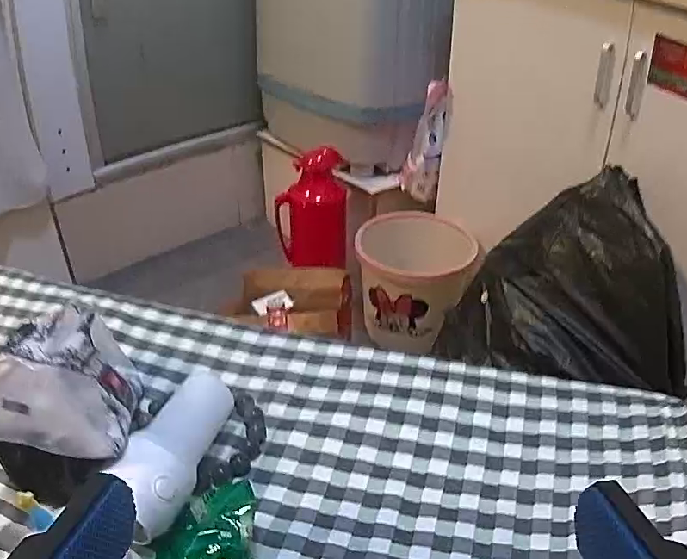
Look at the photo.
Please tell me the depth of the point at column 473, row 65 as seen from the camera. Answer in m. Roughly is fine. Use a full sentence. The camera is separated from the point at column 473, row 65 by 0.89 m.
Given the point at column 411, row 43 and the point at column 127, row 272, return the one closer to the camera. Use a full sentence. Between the point at column 411, row 43 and the point at column 127, row 272, the one more in the foreground is the point at column 411, row 43.
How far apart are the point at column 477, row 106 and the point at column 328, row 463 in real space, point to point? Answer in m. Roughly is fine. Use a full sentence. The distance separating the point at column 477, row 106 and the point at column 328, row 463 is roughly 0.80 m.
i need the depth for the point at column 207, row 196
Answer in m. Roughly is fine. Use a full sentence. The scene depth at the point at column 207, row 196 is 1.43 m.
